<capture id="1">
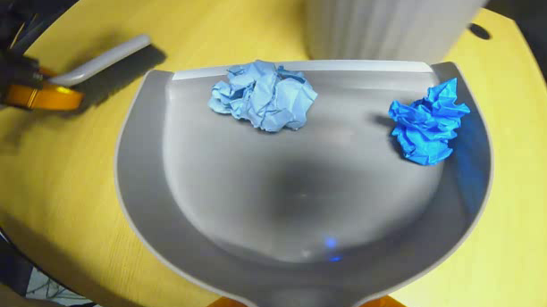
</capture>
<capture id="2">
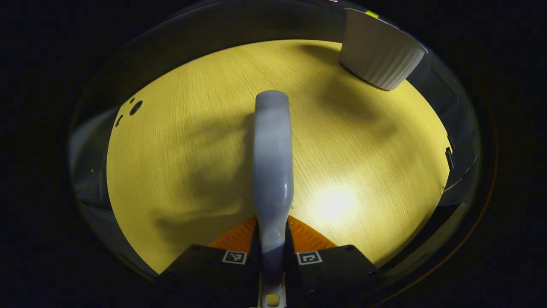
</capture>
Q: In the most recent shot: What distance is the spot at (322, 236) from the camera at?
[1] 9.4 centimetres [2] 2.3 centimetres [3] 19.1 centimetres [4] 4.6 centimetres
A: 1
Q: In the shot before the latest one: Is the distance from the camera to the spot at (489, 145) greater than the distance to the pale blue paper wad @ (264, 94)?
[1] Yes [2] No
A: 2
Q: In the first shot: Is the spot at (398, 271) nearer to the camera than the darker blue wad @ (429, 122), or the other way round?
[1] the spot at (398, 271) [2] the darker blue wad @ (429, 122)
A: 1
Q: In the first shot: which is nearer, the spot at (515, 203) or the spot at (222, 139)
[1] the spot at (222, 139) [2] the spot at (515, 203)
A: 1
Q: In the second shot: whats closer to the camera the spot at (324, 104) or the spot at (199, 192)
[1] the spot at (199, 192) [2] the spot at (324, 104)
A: 1
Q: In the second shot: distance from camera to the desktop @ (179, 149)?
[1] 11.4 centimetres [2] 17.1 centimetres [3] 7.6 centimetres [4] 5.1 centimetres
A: 2
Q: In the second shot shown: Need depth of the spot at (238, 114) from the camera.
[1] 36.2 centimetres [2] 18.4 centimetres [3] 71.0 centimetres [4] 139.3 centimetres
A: 2
